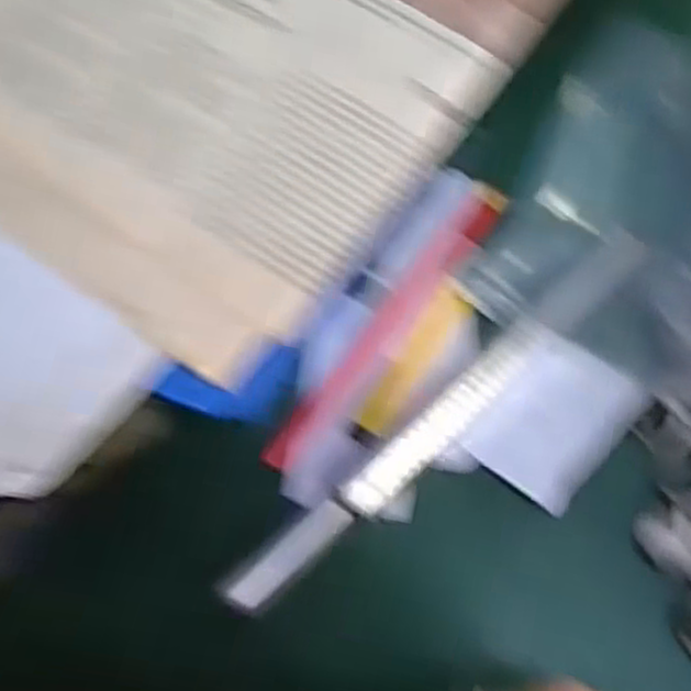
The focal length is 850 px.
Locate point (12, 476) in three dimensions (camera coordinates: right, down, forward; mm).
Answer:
(-105, 40, 293)

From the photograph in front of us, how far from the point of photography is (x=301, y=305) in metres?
0.301

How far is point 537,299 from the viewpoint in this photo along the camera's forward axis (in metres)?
0.389

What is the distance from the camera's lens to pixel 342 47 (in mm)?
325

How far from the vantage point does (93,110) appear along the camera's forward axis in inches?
12.80

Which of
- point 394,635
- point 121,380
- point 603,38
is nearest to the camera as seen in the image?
point 121,380

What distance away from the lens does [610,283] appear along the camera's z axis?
0.387 m

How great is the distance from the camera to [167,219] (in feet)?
1.028

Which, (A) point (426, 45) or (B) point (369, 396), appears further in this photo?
(B) point (369, 396)

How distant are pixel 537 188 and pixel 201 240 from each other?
18.2 centimetres

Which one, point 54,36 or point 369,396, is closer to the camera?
point 54,36

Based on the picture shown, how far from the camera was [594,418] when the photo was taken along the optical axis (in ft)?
1.187

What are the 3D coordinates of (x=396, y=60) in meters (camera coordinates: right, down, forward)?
(0.020, -0.111, 0.318)

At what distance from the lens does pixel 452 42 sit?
12.54 inches

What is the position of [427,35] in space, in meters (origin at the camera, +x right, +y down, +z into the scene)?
(0.032, -0.122, 0.320)

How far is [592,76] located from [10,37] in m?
0.275

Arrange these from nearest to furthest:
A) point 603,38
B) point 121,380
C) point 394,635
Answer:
point 121,380, point 394,635, point 603,38

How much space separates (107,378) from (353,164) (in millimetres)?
115

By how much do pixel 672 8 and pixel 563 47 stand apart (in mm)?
69

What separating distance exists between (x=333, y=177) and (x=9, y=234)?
11.7 cm

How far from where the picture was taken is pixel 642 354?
0.371m

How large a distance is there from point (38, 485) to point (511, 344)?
0.200m
